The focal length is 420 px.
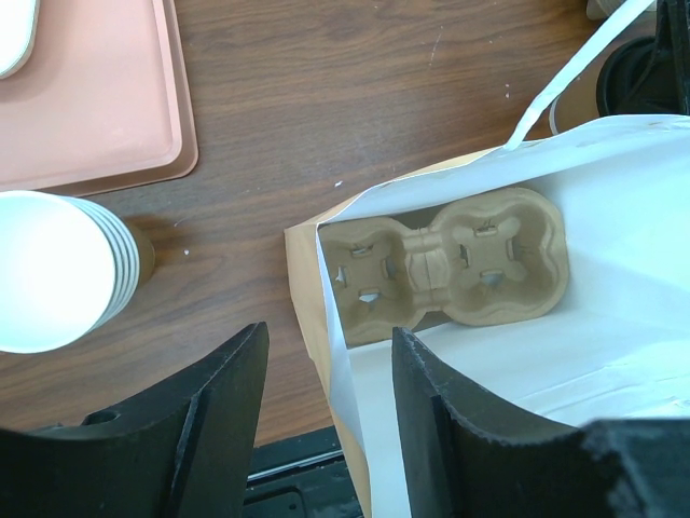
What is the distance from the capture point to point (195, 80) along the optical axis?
365 mm

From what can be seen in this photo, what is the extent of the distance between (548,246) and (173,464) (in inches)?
12.94

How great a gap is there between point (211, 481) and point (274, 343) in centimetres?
31.4

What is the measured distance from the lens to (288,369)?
399 mm

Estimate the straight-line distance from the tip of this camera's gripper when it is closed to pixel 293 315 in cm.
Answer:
25.4

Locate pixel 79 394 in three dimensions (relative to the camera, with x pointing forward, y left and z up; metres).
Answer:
(0.366, 0.241, -0.116)

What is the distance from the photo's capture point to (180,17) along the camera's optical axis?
359 mm

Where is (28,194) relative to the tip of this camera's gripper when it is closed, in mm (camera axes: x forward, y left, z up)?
(72, 164, 60)

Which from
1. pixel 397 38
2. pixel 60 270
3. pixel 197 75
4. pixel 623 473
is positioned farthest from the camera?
pixel 397 38

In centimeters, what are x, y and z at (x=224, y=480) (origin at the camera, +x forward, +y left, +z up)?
(9.5, 2.9, -5.0)

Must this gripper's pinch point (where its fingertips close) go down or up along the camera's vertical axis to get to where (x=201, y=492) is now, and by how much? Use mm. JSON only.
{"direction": "down", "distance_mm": 20}

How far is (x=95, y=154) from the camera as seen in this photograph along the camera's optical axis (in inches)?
13.31

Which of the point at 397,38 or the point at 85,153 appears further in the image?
the point at 397,38

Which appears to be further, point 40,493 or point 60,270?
point 60,270

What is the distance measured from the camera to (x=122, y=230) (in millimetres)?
270

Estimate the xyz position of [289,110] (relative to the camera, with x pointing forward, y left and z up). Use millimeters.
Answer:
(382, 57, 138)

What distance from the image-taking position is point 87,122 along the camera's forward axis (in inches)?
13.21

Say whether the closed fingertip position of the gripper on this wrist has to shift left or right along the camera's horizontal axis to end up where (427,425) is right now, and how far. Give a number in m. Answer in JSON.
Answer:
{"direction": "right", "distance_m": 0.023}

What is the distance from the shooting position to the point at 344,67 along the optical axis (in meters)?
0.388

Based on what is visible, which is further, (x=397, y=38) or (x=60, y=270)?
(x=397, y=38)

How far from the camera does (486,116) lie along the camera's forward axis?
41.7 cm

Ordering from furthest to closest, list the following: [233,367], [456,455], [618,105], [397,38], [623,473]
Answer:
[397,38]
[618,105]
[233,367]
[456,455]
[623,473]

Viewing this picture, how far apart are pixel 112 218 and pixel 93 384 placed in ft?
0.599

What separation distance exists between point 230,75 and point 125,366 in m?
0.275

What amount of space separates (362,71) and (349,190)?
0.111m

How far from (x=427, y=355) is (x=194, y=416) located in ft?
0.197

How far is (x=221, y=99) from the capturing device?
1.215 feet
